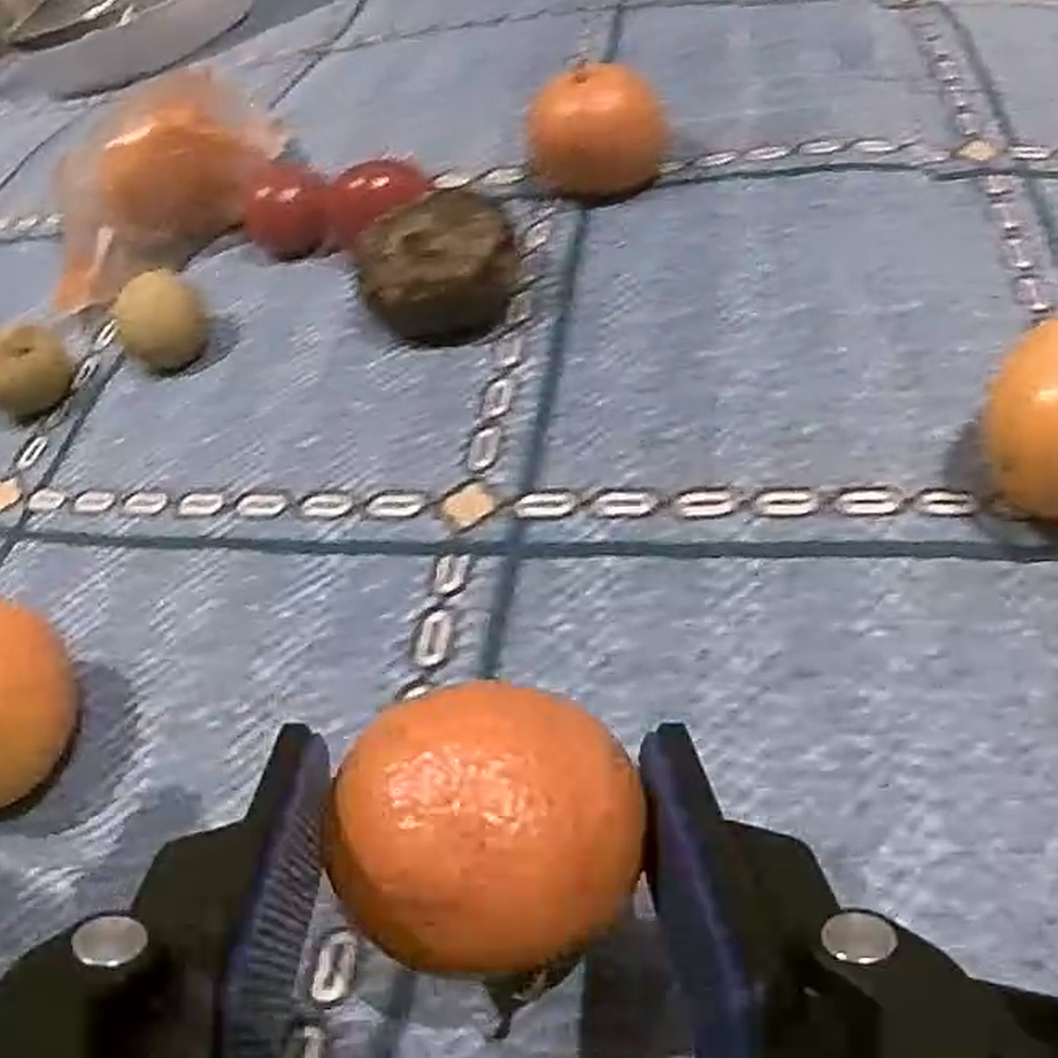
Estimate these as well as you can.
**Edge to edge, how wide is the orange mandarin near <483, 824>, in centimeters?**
Best guess: 3.6 centimeters.

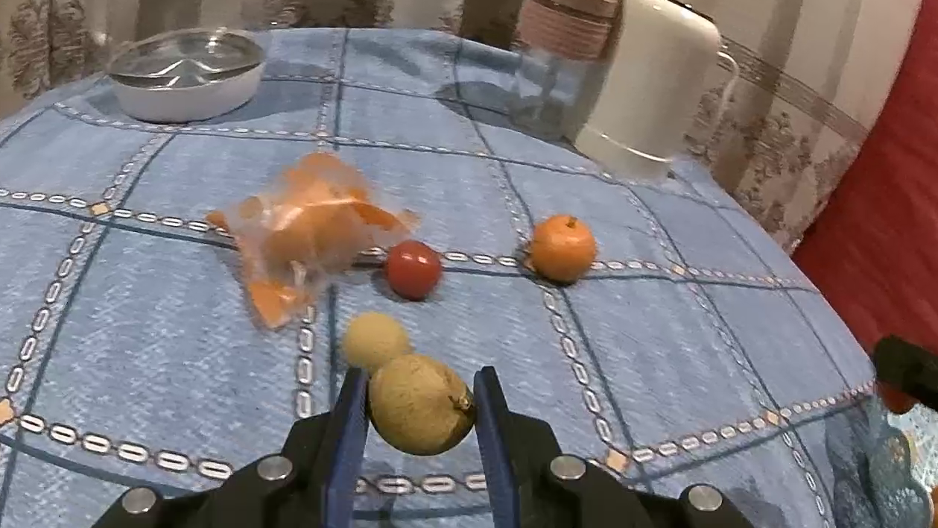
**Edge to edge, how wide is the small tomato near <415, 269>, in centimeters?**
Best guess: 2.8 centimeters.

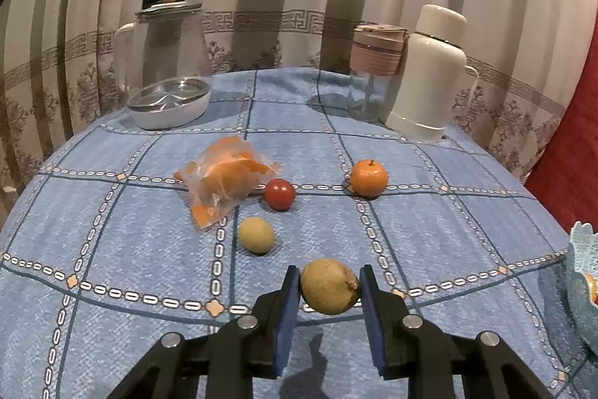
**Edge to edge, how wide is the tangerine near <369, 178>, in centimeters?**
Best guess: 4.0 centimeters.

